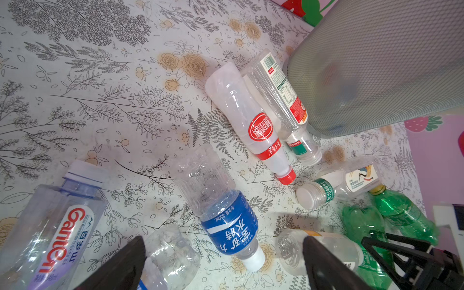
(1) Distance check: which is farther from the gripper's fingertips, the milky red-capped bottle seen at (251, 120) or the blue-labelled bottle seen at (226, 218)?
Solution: milky red-capped bottle
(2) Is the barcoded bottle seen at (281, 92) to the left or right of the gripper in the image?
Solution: right
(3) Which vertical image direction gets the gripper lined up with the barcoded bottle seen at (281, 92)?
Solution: up
